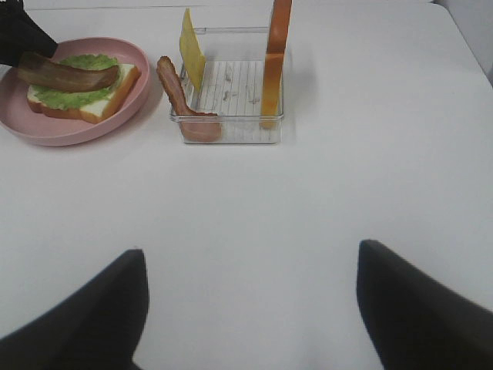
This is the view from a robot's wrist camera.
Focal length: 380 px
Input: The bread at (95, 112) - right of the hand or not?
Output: No.
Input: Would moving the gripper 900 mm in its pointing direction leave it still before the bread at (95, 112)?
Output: No.
